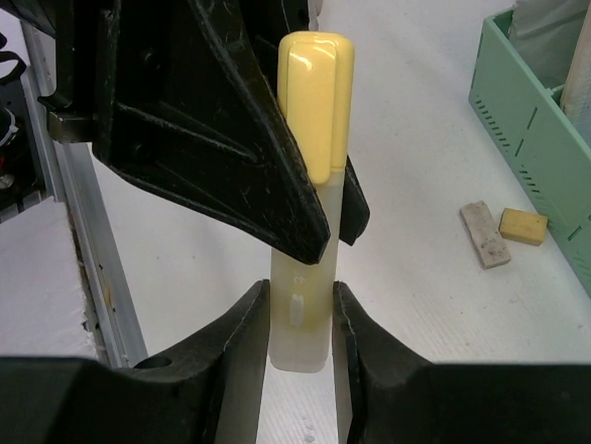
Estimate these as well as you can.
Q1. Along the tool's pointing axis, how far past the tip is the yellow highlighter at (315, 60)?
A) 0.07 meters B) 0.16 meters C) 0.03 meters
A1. C

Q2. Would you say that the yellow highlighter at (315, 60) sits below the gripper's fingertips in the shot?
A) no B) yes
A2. A

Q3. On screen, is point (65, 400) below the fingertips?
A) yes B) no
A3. A

